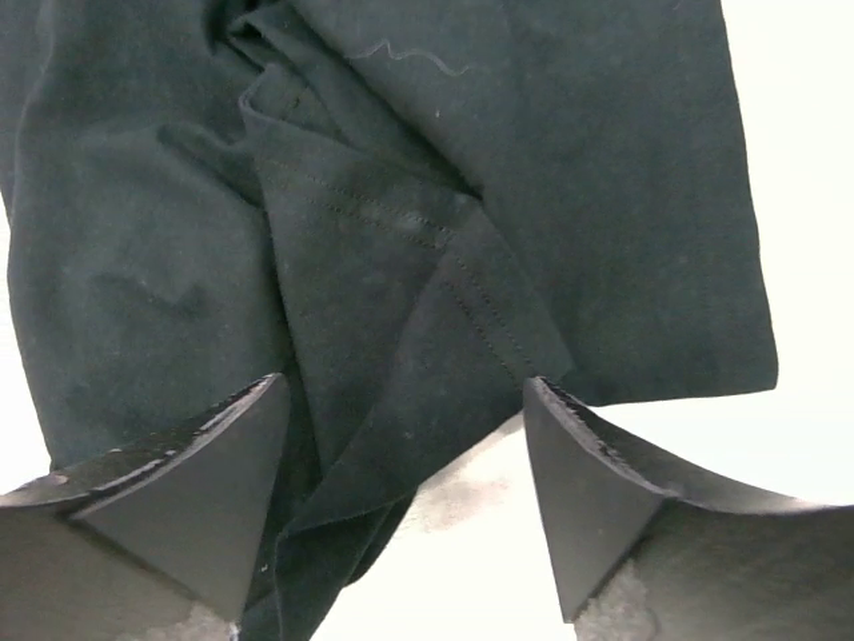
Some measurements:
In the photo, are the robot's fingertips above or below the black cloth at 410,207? Below.
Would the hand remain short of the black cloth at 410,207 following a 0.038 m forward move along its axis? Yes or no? Yes.
